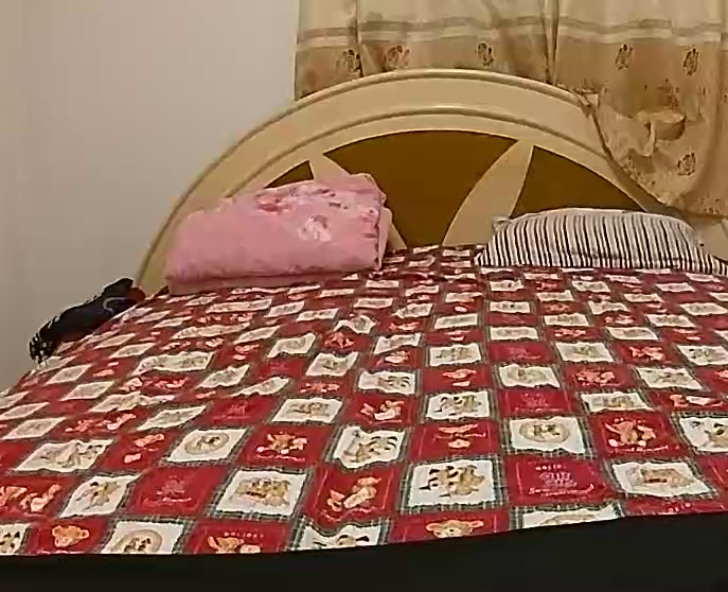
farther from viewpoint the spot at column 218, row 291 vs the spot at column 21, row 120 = The spot at column 21, row 120.
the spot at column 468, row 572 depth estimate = 0.388 m.
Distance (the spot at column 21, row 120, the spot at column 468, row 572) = 2.452 m.
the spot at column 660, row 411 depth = 0.650 m.
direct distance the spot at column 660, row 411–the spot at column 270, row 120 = 1.626 m.
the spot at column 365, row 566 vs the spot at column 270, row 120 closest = The spot at column 365, row 566.
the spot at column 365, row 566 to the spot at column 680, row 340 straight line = 0.705 m.
